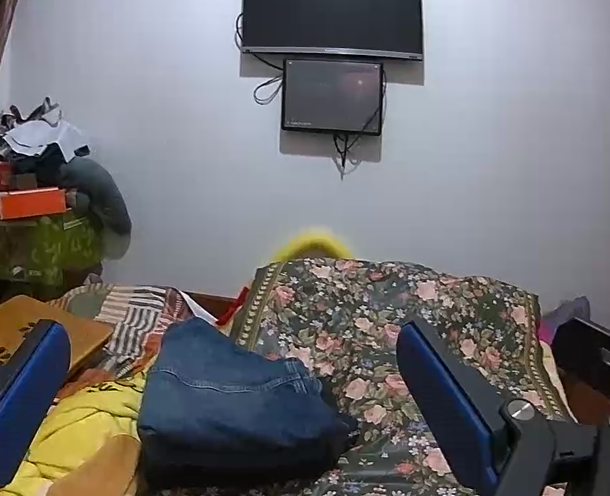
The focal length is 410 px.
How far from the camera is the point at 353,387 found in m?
0.64

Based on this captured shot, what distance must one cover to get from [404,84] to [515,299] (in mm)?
985

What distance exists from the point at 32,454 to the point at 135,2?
1.84 metres

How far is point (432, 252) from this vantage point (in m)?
1.70

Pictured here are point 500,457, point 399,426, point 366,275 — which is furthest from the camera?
point 366,275

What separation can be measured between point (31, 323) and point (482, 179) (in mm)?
1674

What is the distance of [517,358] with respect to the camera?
2.785 ft

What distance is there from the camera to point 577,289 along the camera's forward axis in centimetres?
167.3

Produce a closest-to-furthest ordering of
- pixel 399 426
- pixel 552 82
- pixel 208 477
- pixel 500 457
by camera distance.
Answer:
1. pixel 500 457
2. pixel 208 477
3. pixel 399 426
4. pixel 552 82

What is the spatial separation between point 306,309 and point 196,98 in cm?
116.2

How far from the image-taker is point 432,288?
932mm

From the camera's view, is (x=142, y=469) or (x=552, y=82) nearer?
(x=142, y=469)

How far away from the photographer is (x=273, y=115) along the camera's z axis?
160.2 cm

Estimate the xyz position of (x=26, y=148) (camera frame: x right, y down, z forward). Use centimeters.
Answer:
(-110.9, -38.8, 131.3)

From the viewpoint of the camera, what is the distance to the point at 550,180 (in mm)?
1560

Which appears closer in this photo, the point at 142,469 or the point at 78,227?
the point at 142,469

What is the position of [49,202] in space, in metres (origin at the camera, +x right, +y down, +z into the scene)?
(-0.973, -0.164, 1.331)

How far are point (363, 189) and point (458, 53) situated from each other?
0.71m

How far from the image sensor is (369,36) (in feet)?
4.66

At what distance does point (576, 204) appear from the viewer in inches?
61.92

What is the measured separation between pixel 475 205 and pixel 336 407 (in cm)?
128.4

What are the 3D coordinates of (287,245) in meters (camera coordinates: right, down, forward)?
(-0.076, -0.010, 1.740)

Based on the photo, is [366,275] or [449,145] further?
[449,145]
